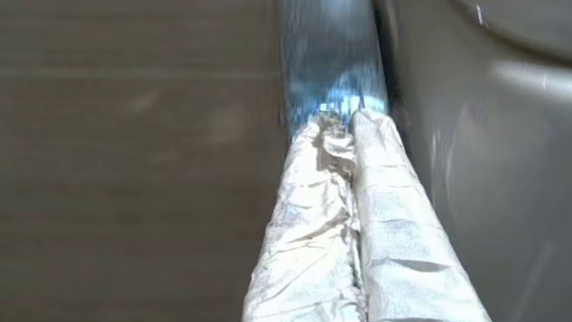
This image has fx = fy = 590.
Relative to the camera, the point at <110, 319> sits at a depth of 508 mm.
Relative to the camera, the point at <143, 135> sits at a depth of 401 mm.
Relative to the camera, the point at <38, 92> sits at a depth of 374 mm.
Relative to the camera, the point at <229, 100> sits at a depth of 394 mm.
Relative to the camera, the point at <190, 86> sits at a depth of 384 mm.
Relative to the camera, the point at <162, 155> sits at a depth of 413 mm.
